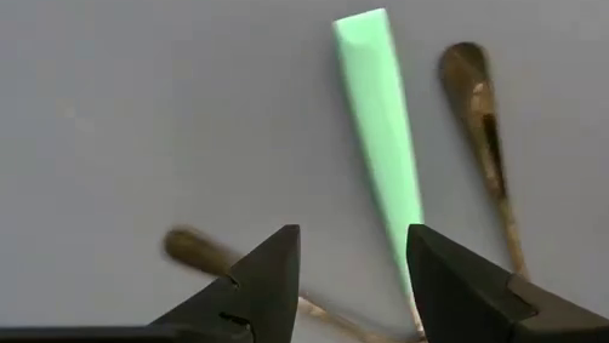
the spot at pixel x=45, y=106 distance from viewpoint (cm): 17.6
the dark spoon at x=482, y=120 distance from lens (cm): 15.6
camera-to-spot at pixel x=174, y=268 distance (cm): 18.7
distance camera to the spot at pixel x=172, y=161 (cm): 17.6
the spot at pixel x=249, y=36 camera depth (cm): 16.1
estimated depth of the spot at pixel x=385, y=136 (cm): 15.8
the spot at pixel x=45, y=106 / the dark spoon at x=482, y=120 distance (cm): 18.5
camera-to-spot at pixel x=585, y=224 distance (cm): 16.3
